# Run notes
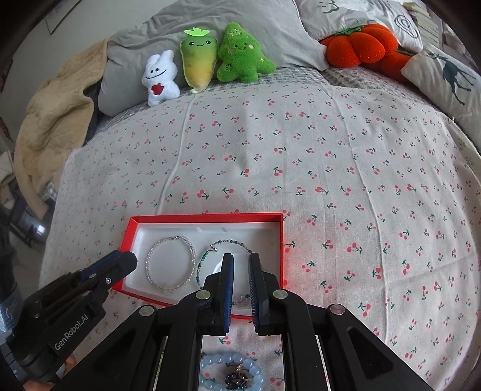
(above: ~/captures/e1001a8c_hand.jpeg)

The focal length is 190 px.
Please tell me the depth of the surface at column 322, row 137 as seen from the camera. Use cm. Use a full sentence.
Along the camera's viewing axis, the surface at column 322, row 137 is 26.4cm out.
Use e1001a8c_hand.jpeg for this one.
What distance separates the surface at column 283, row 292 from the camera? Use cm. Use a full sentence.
The surface at column 283, row 292 appears at a camera distance of 7.8cm.
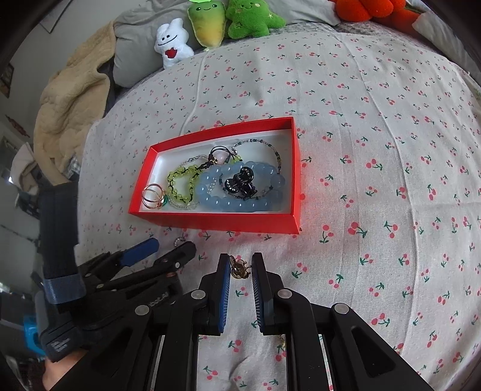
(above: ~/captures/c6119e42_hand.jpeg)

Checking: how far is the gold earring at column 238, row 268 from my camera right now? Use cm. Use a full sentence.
The z-distance from the camera to the gold earring at column 238, row 268 is 12.4cm.
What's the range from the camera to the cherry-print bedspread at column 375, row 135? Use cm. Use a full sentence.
Looking through the camera, the cherry-print bedspread at column 375, row 135 is about 15.8cm away.
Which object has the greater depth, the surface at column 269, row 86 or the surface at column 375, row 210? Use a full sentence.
Between the surface at column 269, row 86 and the surface at column 375, row 210, the more distant from the lens is the surface at column 269, row 86.
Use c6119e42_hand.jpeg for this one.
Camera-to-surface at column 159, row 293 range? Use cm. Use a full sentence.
The scene depth at the surface at column 159, row 293 is 10.9cm.
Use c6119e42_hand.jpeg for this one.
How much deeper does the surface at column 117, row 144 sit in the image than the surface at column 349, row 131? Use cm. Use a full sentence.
The depth of the surface at column 117, row 144 minus the depth of the surface at column 349, row 131 comes out to 20.3cm.
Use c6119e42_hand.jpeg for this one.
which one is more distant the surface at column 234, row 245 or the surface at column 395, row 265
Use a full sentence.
Of the pair the surface at column 234, row 245 and the surface at column 395, row 265, the one farther out is the surface at column 234, row 245.
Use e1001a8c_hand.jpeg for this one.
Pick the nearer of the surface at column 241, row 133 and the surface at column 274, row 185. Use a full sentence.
Of the surface at column 241, row 133 and the surface at column 274, row 185, the shallower in depth is the surface at column 274, row 185.
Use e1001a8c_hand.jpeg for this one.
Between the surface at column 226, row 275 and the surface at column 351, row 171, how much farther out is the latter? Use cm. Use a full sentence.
Behind the surface at column 226, row 275, at a greater camera distance, sits the surface at column 351, row 171, by 13.9cm.
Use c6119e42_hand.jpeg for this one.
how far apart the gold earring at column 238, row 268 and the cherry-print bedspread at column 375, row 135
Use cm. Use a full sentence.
The cherry-print bedspread at column 375, row 135 lies at a distance from the gold earring at column 238, row 268 of about 20.3cm.
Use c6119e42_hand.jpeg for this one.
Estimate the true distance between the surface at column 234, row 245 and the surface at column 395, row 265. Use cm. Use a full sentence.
In the real scene, the surface at column 234, row 245 and the surface at column 395, row 265 are separated by 15.4cm, point to point.
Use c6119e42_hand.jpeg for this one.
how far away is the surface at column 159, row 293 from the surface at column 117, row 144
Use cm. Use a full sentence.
Taking depth into account, the surface at column 117, row 144 and the surface at column 159, row 293 are 43.7cm apart.
